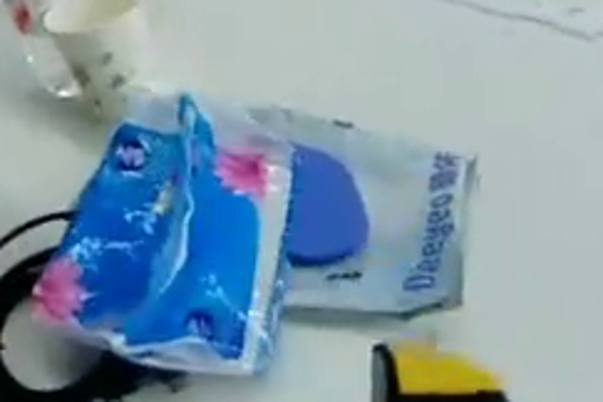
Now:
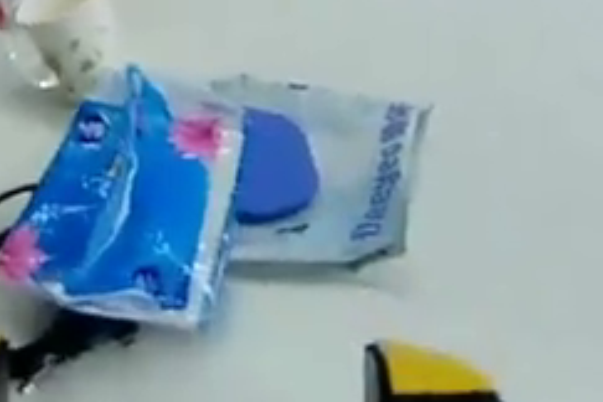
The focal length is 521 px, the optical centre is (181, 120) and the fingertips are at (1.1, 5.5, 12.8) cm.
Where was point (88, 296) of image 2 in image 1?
[148, 346]
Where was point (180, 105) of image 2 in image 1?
[224, 136]
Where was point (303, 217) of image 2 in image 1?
[354, 263]
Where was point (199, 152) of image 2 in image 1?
[248, 189]
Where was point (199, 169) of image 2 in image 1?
[249, 207]
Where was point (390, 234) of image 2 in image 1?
[445, 288]
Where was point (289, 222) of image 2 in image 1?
[339, 267]
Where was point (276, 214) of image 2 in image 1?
[326, 258]
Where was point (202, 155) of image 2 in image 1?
[250, 192]
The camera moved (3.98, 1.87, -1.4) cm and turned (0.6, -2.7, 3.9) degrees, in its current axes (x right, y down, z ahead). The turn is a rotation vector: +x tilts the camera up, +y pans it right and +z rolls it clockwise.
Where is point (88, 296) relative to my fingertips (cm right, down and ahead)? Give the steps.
Same point in image 1: (148, 346)
Lens distortion: large, but it mostly cancels out here
Corrected for the turn = (148, 346) rotated by (-0.6, 2.7, -3.9) degrees = (188, 353)
Shift in x = 188 - 88 = 100 px
Pixels from centre = 188 - 181 = 7 px
Depth = (focal length × move right - pixels from centre × move ahead) / shift = (521 × 3.98 - 7 × (-1.4)) / 100 = (2073.58 - (-9.8)) / 100 = 2083.38 / 100 = 20.8 cm
Right of the camera ≈ -3.9 cm
Down from the camera ≈ 7.4 cm
Offset = (right, down, depth) - fingertips = (-3.9, 7.4, 20.8) - (1.1, 5.5, 12.8) = (-5.0, 1.9, 8.0) cm
Would closing now pinch that exact spot? no
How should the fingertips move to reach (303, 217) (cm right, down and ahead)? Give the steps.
Same point in image 1: (354, 263)
Lens distortion: too large to triangulate
Depth by eye ≈ 24.5 cm
Right of the camera ≈ 5.9 cm
Down from the camera ≈ 4.7 cm
Offset = (right, down, depth) - fingertips = (5.9, 4.7, 24.5) - (1.1, 5.5, 12.8) = (4.8, -0.8, 11.7) cm
Would closing now pinch that exact spot? no
